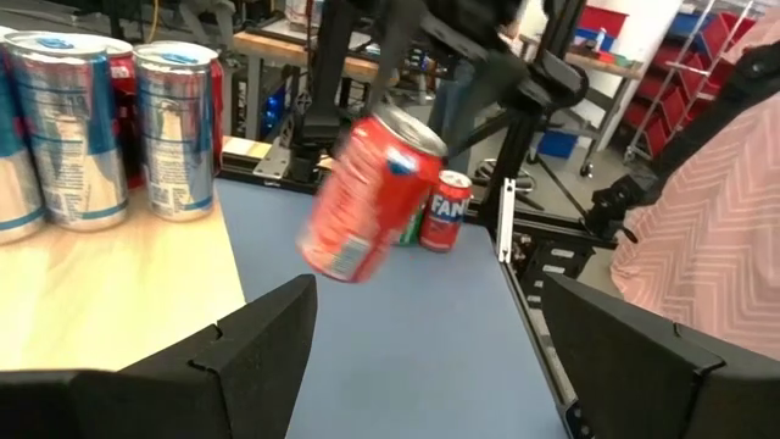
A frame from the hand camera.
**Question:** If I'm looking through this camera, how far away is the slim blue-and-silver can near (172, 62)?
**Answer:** 0.270 metres.

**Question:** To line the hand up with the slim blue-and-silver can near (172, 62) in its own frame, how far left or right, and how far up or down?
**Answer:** 0.164 metres to the left and 0.068 metres up.

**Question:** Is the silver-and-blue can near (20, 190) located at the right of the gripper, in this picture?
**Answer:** No.

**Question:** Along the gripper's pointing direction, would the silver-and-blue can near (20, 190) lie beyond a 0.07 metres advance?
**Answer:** Yes.

